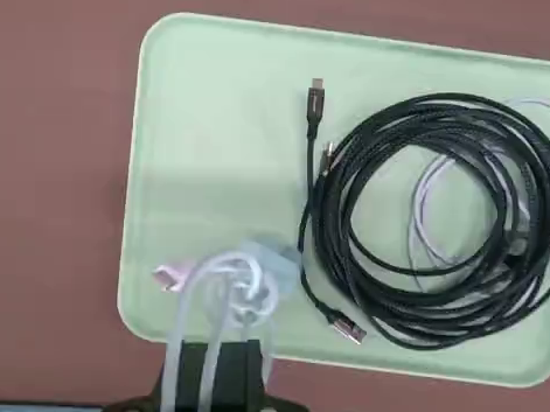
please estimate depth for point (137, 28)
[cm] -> Maybe 35.3 cm.
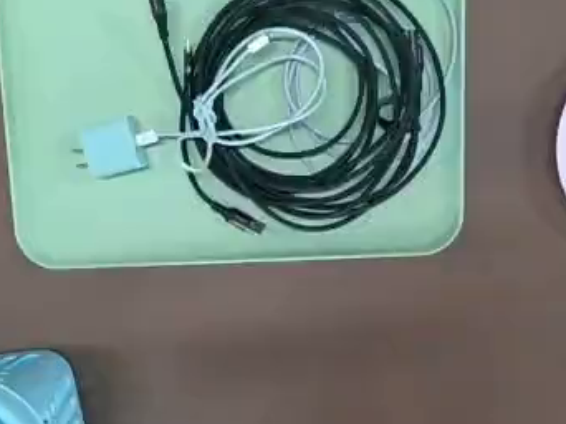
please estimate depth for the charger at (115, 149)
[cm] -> Maybe 52.8 cm.
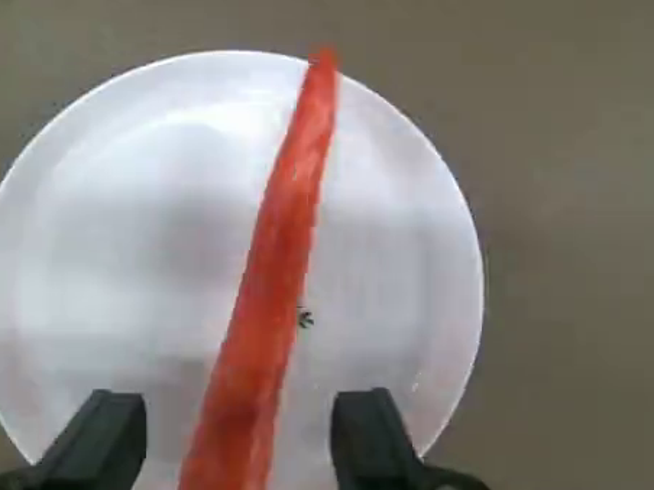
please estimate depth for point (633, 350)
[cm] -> Maybe 25.4 cm.
